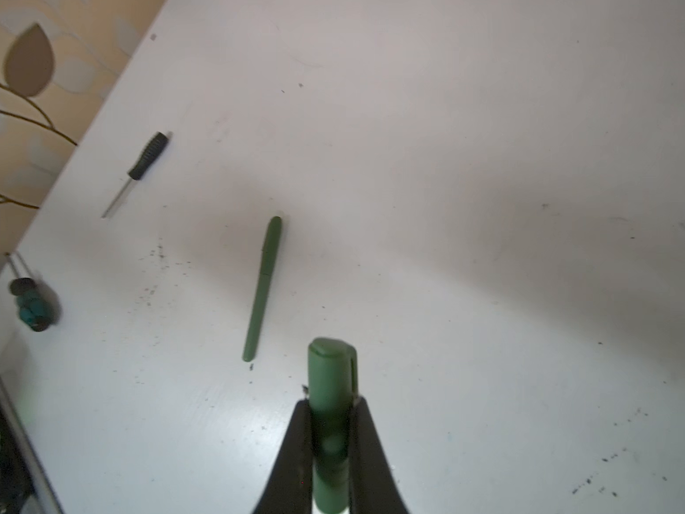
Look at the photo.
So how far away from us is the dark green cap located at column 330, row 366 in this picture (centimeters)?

It's about 8cm away.

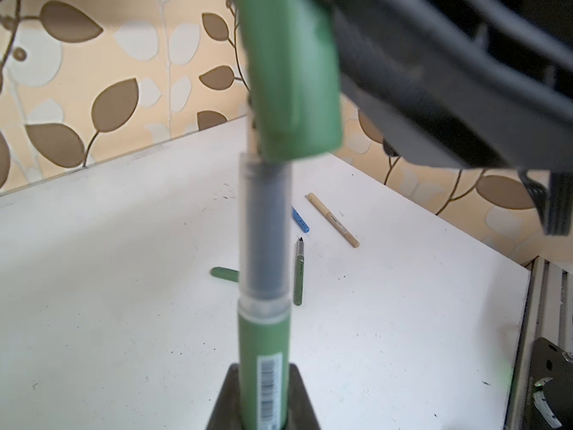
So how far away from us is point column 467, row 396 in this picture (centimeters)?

It's about 36cm away.

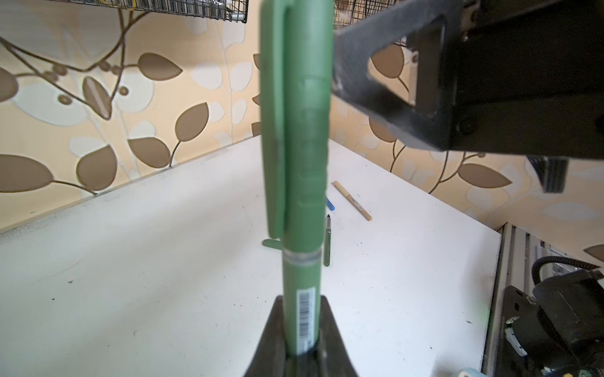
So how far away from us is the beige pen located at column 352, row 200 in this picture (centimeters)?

It's about 53cm away.

